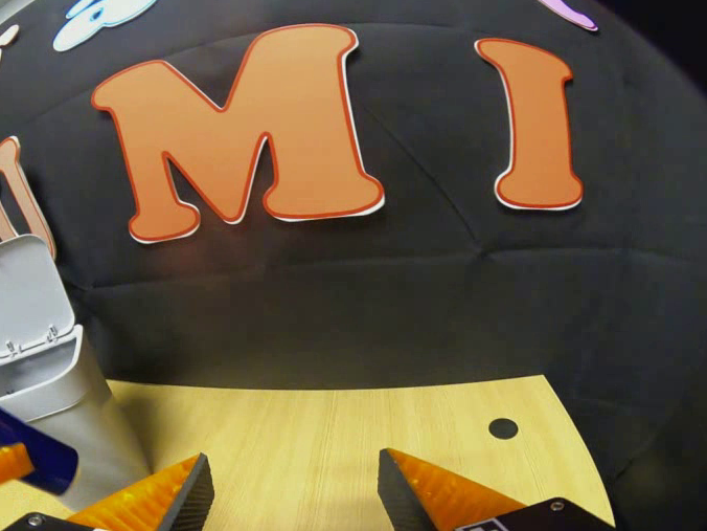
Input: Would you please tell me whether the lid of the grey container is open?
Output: Yes, the grey container's lid is open.
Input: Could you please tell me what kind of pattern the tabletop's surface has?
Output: The tabletop has a pale wood-grain pattern.
Input: Distance of the bin located at 51,392 from the lens (centimeters)? No need to be exact.
Output: 26
Input: Which is closer to where the photo was taken from, pixel 509,147 or the desktop located at 300,455?
Output: pixel 509,147
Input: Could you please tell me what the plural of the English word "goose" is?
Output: Geese.
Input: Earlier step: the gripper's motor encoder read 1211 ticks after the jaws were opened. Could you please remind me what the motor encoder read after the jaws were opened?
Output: The motor encoder read 1211 ticks.
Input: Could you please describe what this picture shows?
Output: A gripper with orange fingers reaches over a light wooden table, with a grey lidded container on the left and large orange letters on a black backdrop behind it.
